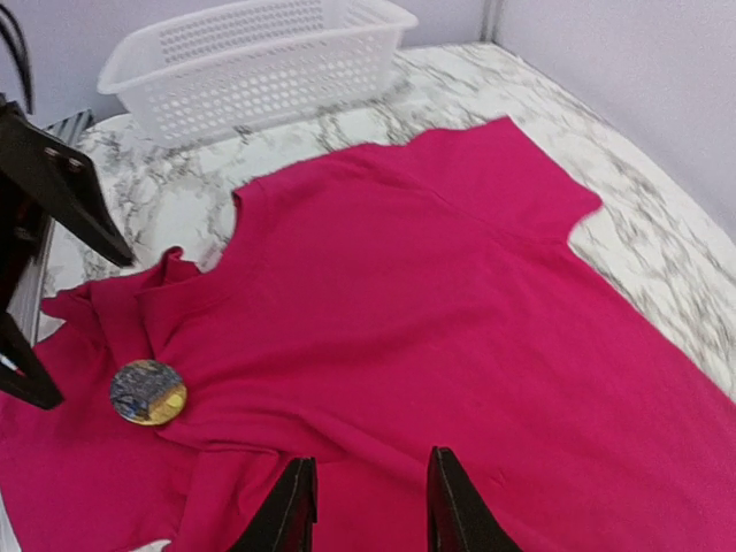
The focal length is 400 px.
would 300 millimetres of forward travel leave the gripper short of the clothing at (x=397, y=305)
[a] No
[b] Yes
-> [a]
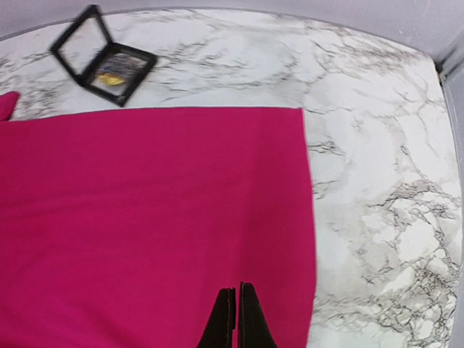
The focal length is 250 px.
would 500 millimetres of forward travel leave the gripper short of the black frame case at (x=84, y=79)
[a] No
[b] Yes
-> [a]
